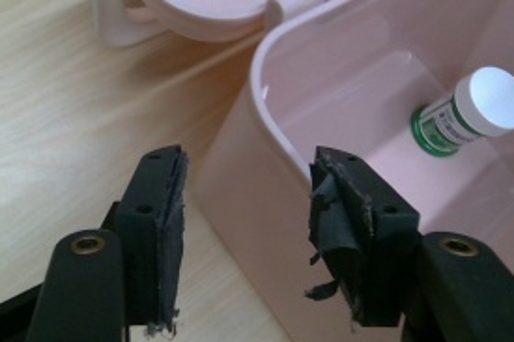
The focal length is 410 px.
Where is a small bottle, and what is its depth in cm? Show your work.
Location: (483, 111)
Endpoints: (456, 87), (481, 137)
Size in pixels = √((481 − 456)² + (137 − 87)²) = 56 px
Actual size ≈ 3.3 cm
Depth = focal length × actual size ÷ size in pixels = 410 × 3.3 ÷ 56 = 24.2 cm
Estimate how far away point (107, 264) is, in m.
0.067
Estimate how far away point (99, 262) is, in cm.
6.7
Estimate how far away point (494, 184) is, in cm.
28.1
